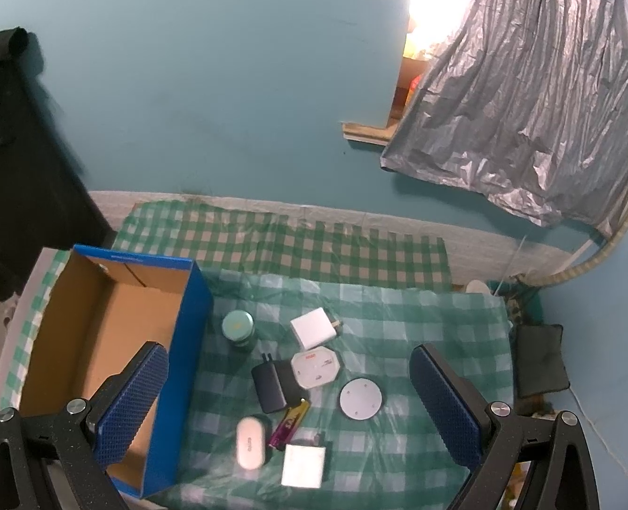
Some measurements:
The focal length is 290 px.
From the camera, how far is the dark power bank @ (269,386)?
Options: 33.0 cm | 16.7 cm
33.0 cm
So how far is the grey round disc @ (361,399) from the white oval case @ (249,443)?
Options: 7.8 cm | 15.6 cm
15.6 cm
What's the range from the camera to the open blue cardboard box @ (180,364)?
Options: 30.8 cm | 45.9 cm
30.8 cm
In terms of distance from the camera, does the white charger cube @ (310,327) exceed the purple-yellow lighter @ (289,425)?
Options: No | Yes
Yes
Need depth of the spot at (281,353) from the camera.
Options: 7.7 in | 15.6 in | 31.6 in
15.6 in
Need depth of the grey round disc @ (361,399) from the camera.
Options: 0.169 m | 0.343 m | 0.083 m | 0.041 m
0.343 m
